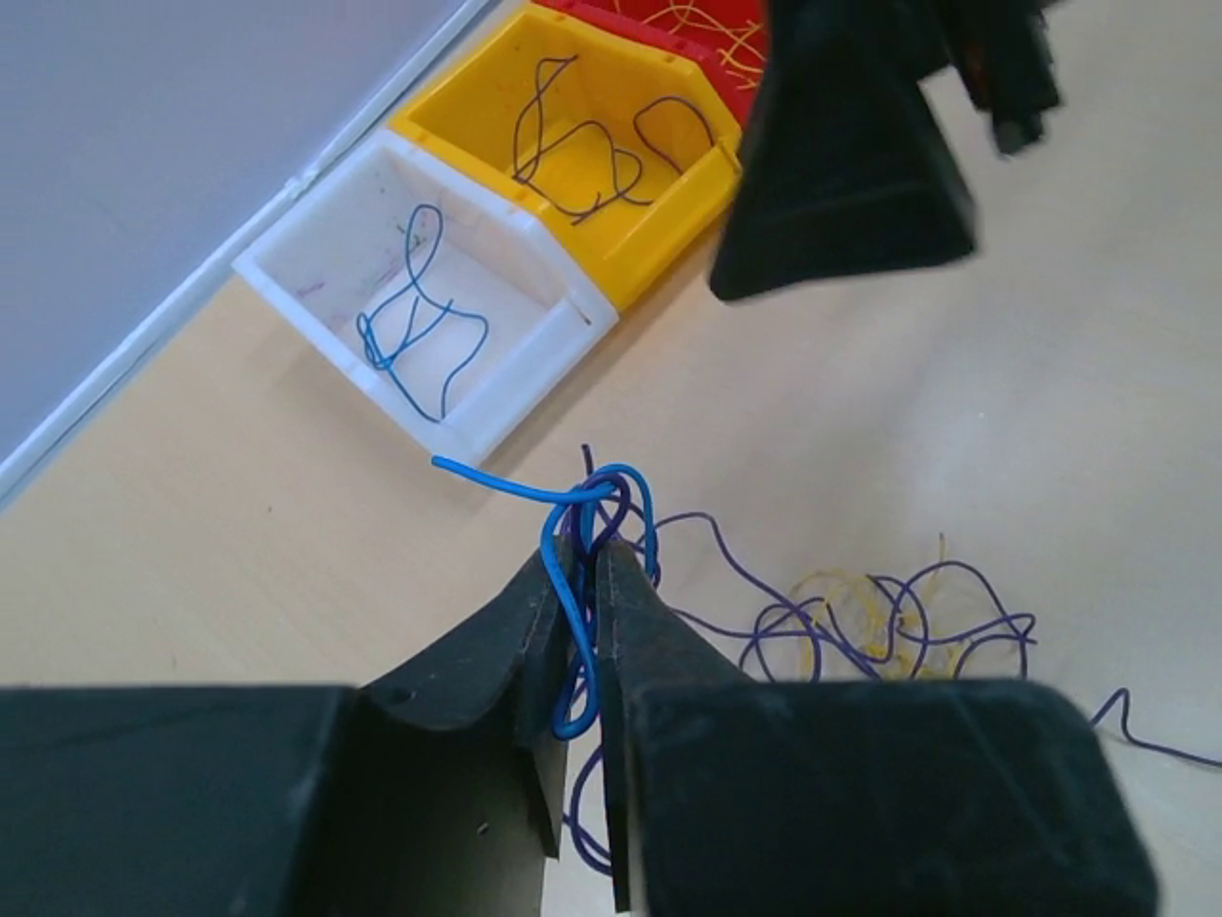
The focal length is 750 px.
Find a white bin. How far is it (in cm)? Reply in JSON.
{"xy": [325, 266], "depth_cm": 43.9}
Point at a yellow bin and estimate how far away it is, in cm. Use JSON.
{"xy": [617, 94], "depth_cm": 43.9}
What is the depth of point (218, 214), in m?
0.540
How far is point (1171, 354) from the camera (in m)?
0.339
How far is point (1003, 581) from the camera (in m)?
0.316
